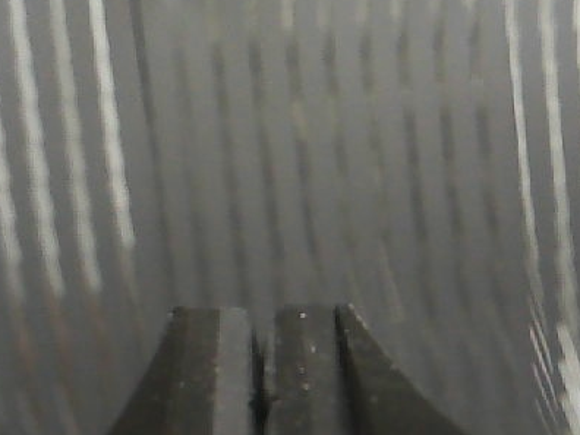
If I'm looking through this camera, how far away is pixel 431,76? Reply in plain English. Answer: Looks like 316 mm.
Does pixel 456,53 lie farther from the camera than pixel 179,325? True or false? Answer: True
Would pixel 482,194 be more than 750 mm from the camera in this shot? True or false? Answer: False
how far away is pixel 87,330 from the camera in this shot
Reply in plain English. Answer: Depth: 317 mm.
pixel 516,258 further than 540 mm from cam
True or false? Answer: False
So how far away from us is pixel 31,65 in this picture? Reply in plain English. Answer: Depth: 300 mm.
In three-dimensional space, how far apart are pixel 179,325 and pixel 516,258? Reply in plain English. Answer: roughly 252 mm
